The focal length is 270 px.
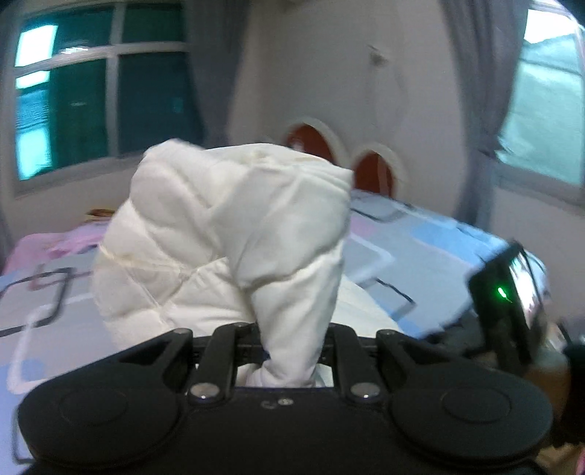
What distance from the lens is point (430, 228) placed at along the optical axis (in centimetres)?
77.0

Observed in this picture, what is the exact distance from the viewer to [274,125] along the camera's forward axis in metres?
1.996

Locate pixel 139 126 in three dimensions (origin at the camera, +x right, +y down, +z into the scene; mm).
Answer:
(-1105, -897, 1657)

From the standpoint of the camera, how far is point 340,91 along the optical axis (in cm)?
143.2

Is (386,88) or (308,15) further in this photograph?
(308,15)

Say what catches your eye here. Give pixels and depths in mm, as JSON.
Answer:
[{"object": "bed", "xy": [421, 241], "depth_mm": 678}]

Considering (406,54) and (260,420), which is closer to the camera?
(260,420)

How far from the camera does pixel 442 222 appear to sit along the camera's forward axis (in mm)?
821

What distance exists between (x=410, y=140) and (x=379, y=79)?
39.2 centimetres

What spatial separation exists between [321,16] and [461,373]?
2.030m

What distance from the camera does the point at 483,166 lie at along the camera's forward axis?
874 mm

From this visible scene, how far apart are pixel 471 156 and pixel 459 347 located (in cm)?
115.7

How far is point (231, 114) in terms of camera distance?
6.543 ft

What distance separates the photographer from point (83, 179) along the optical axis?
1.477 m

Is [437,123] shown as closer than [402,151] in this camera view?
Yes

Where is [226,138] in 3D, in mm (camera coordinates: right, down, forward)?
(-492, -874, 2015)

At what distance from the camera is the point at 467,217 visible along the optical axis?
3.157ft

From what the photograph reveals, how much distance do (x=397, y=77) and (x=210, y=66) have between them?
1.388 m
